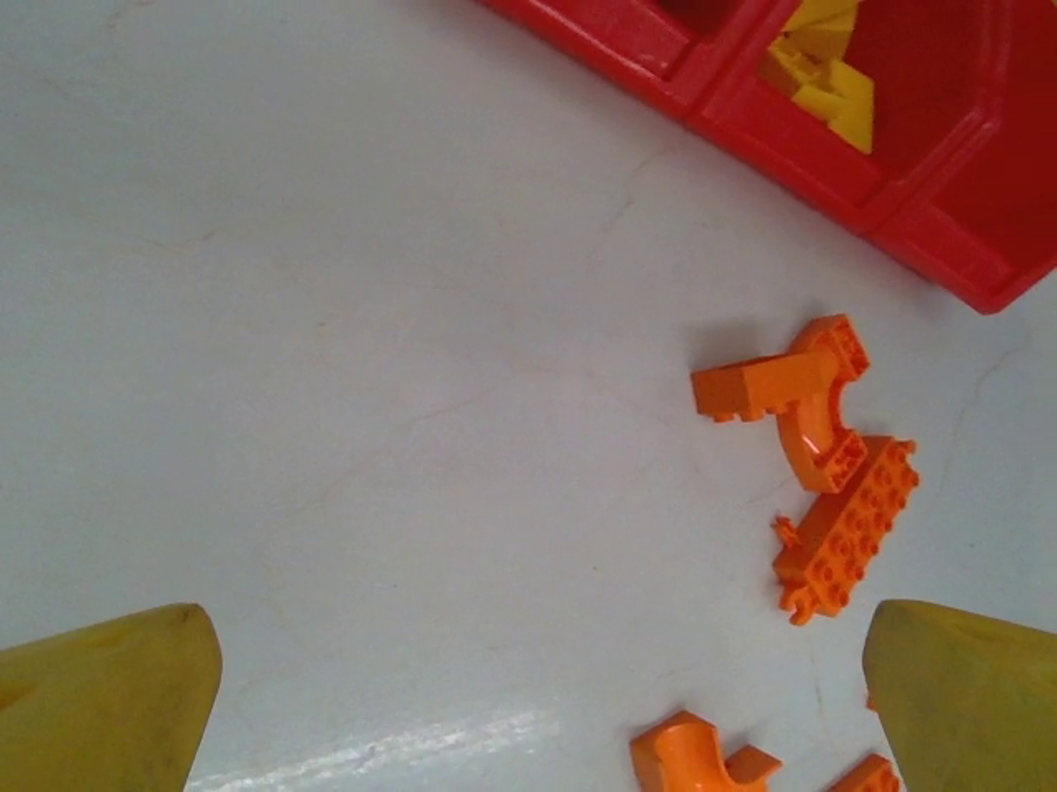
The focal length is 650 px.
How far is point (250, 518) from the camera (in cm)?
19.9
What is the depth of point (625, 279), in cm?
27.6
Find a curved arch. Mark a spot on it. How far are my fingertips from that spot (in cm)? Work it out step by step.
Where the fingertips would meet: pixel (540, 636), depth ≈ 9.4 cm
Curved arch: pixel (793, 396), depth ≈ 28.0 cm
Ahead = object depth - fingertip depth = 28.0 - 9.4 = 18.6 cm
Right of the fingertips ≈ 11.2 cm
Down from the fingertips ≈ -3.4 cm
Distance = sqrt(ahead^2 + right^2 + down^2) = sqrt(18.6^2 + 11.2^2 + (-3.4)^2) = 22.0 cm
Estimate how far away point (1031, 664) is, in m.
0.070
